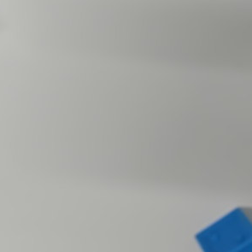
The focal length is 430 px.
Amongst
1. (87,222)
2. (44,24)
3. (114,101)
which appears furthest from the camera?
(87,222)

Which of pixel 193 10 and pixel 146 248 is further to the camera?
pixel 146 248

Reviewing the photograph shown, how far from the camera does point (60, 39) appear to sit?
376 millimetres

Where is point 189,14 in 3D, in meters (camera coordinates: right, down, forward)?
(0.053, -0.095, 0.385)

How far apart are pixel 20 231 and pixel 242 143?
0.234 m

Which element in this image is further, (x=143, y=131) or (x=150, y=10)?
(x=143, y=131)

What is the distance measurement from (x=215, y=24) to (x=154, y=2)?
5.7cm

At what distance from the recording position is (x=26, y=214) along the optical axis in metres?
0.419

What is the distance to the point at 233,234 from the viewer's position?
1.375ft

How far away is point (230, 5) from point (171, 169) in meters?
0.155

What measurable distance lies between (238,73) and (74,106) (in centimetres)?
15.0

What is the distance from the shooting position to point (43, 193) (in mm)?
415

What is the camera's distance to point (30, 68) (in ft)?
1.245

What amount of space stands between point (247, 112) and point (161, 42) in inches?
4.16

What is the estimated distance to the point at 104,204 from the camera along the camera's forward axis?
427mm

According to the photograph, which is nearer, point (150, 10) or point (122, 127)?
point (150, 10)

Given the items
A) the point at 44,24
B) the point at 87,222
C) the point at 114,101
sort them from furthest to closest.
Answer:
the point at 87,222
the point at 114,101
the point at 44,24

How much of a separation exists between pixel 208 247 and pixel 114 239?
3.63 inches

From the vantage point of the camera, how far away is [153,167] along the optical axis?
42.2 centimetres

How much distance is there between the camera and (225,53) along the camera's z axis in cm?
39.9

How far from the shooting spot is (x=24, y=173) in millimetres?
407

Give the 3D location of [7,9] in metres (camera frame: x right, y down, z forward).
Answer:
(-0.099, -0.098, 0.363)

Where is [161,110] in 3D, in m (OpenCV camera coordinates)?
(0.033, -0.014, 0.407)
